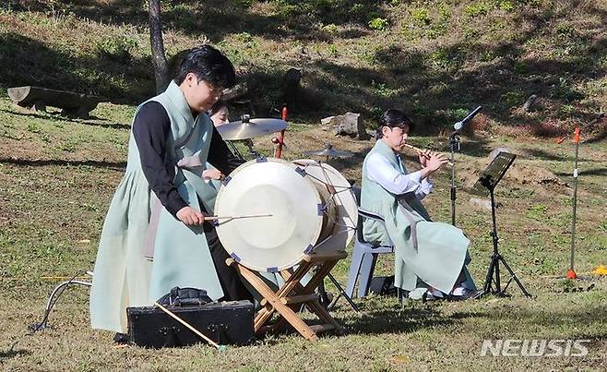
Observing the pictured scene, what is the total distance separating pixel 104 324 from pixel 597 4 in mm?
63699

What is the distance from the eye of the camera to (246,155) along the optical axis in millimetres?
34906

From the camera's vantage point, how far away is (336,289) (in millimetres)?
18516

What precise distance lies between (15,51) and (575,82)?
20340 millimetres

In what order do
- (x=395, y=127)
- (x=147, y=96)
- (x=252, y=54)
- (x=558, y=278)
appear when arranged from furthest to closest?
1. (x=252, y=54)
2. (x=147, y=96)
3. (x=558, y=278)
4. (x=395, y=127)

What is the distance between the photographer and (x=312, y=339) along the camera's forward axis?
11.6 m

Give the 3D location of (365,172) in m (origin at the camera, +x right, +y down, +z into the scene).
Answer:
(0.50, -0.11, 16.87)

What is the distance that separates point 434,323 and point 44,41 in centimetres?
3854

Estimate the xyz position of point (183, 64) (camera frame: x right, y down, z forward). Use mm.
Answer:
(-664, -671, 11500)

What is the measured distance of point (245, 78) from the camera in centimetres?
5250

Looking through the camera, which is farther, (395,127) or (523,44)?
(523,44)

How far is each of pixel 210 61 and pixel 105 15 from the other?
190 feet

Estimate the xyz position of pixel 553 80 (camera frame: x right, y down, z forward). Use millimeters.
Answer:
(7533, -3163, 62750)

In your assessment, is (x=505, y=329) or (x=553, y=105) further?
(x=553, y=105)

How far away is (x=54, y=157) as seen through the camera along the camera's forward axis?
3172 cm

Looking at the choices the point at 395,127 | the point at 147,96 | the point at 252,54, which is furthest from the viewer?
the point at 252,54

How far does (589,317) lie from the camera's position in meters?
13.9

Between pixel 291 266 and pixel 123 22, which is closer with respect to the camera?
pixel 291 266

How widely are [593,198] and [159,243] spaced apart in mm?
26921

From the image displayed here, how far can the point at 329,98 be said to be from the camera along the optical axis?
180 feet

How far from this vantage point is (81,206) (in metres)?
26.7

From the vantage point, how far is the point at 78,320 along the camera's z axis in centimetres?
1365

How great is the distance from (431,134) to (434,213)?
822 inches
